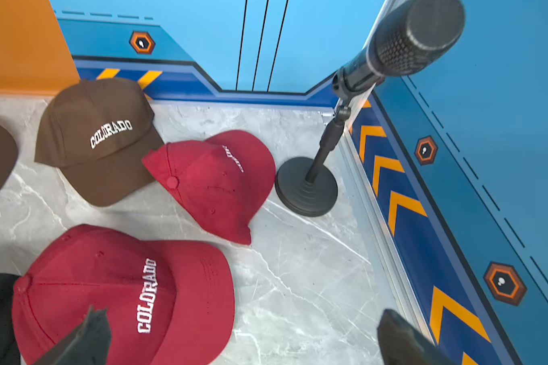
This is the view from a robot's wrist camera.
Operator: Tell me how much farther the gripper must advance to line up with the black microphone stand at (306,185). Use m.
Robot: 0.356 m
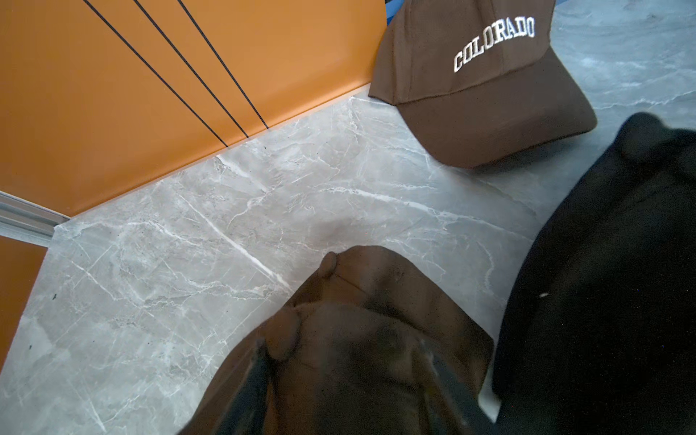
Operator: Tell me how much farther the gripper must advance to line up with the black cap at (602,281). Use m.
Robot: 0.020 m
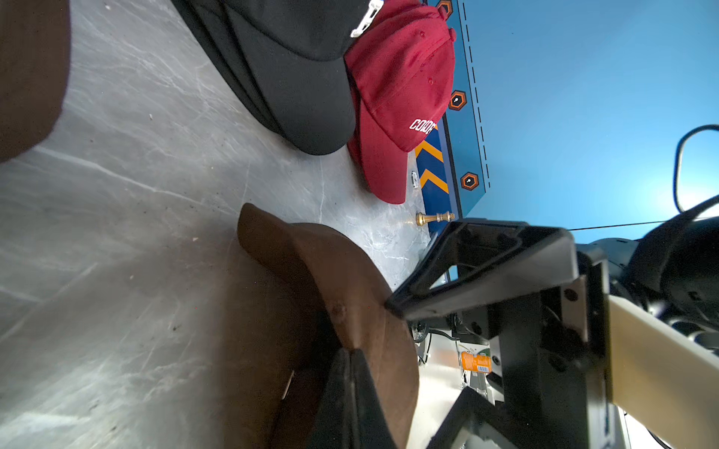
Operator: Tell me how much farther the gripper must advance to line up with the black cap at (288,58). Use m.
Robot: 0.164 m
